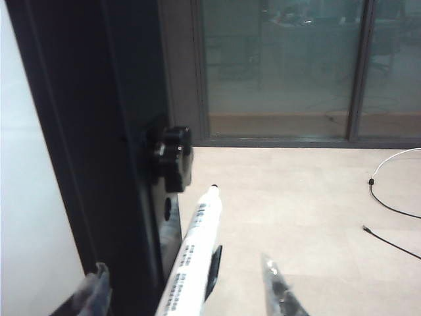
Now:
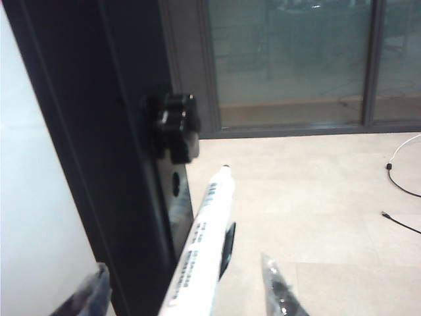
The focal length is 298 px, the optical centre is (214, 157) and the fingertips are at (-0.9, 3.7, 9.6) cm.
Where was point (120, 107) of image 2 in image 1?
[123, 145]
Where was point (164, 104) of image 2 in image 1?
[161, 137]
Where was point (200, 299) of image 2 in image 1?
out of view
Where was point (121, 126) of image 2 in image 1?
[121, 158]
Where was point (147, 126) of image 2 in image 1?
[144, 157]
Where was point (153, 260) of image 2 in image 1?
[143, 281]
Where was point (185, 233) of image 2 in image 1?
[173, 254]
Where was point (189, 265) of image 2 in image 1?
[177, 288]
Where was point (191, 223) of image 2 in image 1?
[180, 244]
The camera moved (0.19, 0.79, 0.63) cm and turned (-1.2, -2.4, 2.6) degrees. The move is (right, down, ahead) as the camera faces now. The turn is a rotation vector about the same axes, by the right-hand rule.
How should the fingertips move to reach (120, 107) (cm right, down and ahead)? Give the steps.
In image 1: (123, 145)
Lens distortion: small
Corrected for the turn = (123, 145) rotated by (1.2, 2.4, -2.6) degrees = (136, 143)
Shift in y = 143 − 107 = 36 px
Pixels from centre = 143 − 157 = -14 px
Depth = (focal length × move down − pixels from centre × move ahead) / shift = (298 × 0.79 − (-14) × 0.63) / 36 = (235.42 − (-8.82)) / 36 = 244.24 / 36 = 6.8 cm
Right of the camera = (x − centre x) × depth / focal length = (120 − 214) × 6.8 / 298 = -2.1 cm
Down from the camera = (y − centre y) × depth / focal length = (107 − 157) × 6.8 / 298 = -1.1 cm
Offset = (right, down, depth) − fingertips = (-2.1, -1.1, 6.8) − (-0.9, 3.7, 9.6) = (-1.2, -4.8, -2.8) cm
Is that point where the fingertips would close? no
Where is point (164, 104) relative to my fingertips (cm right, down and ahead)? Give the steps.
In image 1: (161, 137)
Lens distortion: small
Corrected for the turn = (161, 137) rotated by (1.2, 2.4, -2.6) degrees = (173, 133)
Shift in y = 133 − 104 = 29 px
Pixels from centre = 133 − 157 = -24 px
Depth = (focal length × move down − pixels from centre × move ahead) / shift = (298 × 0.79 − (-24) × 0.63) / 29 = (235.42 − (-15.12)) / 29 = 250.54 / 29 = 8.6 cm
Right of the camera = (x − centre x) × depth / focal length = (164 − 214) × 8.6 / 298 = -1.4 cm
Down from the camera = (y − centre y) × depth / focal length = (104 − 157) × 8.6 / 298 = -1.5 cm
Offset = (right, down, depth) − fingertips = (-1.4, -1.5, 8.6) − (-0.9, 3.7, 9.6) = (-0.5, -5.2, -1.0) cm
Is that point where the fingertips would close? no
